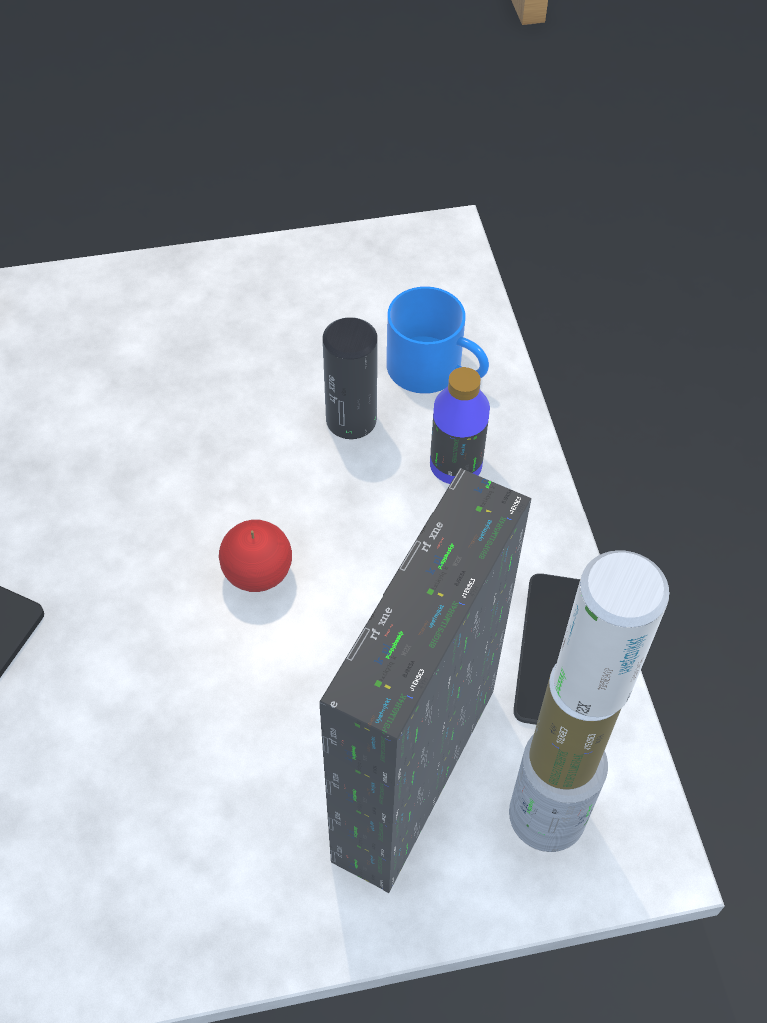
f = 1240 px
closer to viewer the mug near x=427, y=324 vs the can near x=609, y=632: can
the box near x=419, y=677 z distance from camera (millimeters): 787
distance from camera to the spot at pixel x=520, y=582 (millimeters): 1191
depth at the spot at pixel x=751, y=50 (millimeters): 2729
the bottle near x=459, y=426 vs the spot at pixel x=49, y=175 nearer: bottle near x=459, y=426
